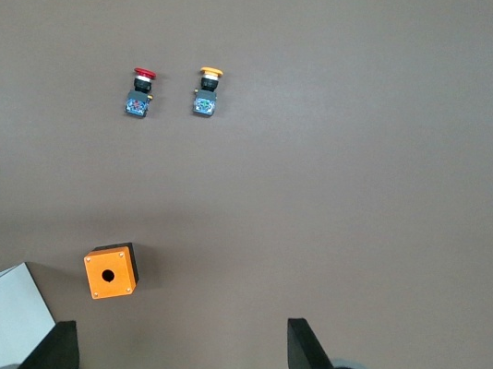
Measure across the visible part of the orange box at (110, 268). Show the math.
True size ≈ 8.8 cm
Edge pixels: (106, 246), (116, 296)
Size in the image = √((116 − 106)² + (296 − 246)²) = 51 px
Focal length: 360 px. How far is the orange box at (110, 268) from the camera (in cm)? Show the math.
Depth = focal length × true size / size in the image = 360 × 8.8 / 51 = 62.1 cm
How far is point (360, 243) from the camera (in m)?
0.67
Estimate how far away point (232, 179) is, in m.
0.65
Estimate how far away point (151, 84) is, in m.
0.63
